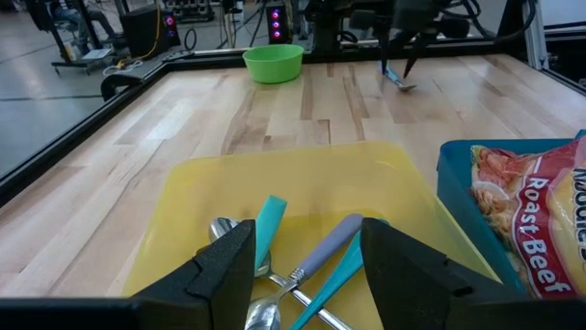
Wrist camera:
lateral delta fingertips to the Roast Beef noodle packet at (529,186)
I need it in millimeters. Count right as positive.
133
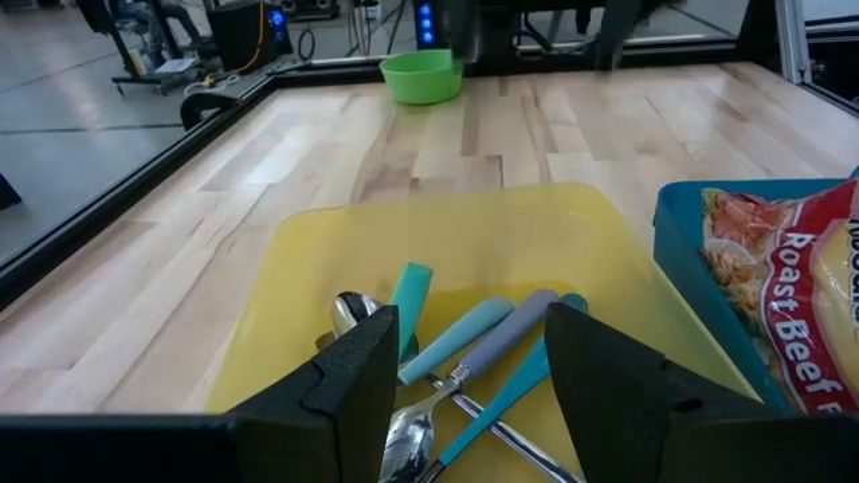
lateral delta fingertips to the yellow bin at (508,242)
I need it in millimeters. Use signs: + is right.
34
